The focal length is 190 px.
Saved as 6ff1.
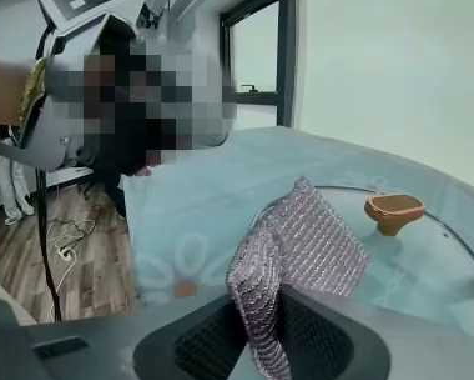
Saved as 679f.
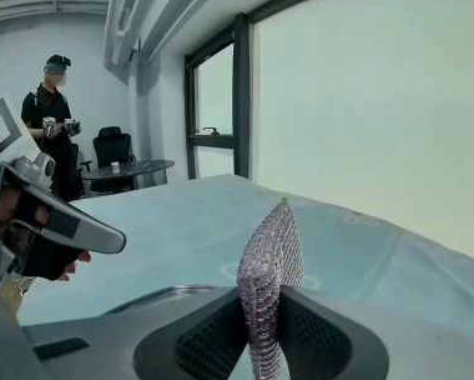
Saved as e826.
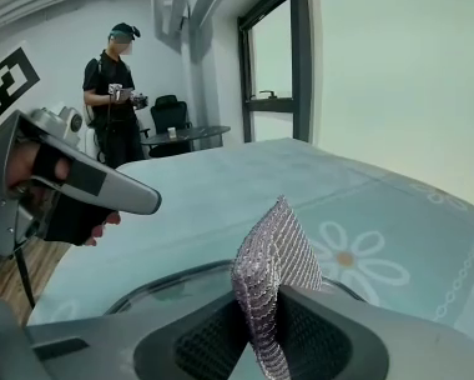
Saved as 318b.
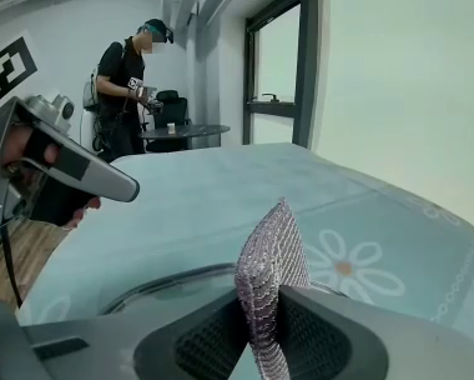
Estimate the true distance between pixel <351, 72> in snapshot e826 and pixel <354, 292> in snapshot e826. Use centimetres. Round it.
103 cm
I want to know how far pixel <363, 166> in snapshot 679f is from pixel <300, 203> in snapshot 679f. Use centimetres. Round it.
41 cm
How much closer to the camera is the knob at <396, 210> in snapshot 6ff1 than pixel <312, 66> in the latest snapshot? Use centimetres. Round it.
83 cm
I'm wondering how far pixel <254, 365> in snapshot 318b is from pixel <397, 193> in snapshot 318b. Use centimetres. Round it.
50 cm
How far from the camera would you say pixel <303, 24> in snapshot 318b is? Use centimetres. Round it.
89 cm
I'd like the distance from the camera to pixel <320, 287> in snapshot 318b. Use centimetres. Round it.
18 cm
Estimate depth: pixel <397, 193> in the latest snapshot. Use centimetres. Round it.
39 cm
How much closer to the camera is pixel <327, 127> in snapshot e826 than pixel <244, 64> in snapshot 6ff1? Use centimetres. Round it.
58 cm
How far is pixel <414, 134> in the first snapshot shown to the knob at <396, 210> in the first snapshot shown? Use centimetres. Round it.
91 cm
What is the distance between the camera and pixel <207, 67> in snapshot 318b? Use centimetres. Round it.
209 cm
